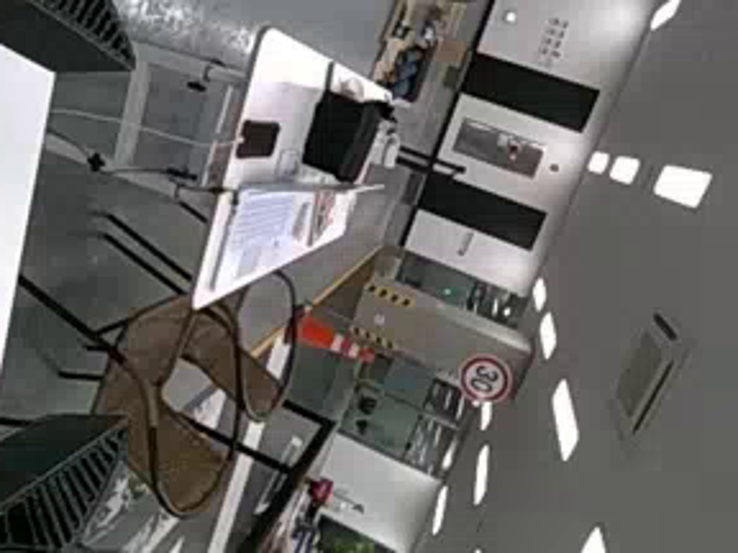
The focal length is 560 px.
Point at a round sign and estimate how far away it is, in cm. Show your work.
Location: (485, 369)
Edge pixels: (462, 378), (511, 378)
Apparent size = 511 - 462 = 49 px
Actual size ≈ 44.3 cm
Distance = focal length × actual size / apparent size = 560 × 44.3 / 49 = 506.3 cm
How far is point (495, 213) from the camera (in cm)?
899.7
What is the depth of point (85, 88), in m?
1.686
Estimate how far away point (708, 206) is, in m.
3.945
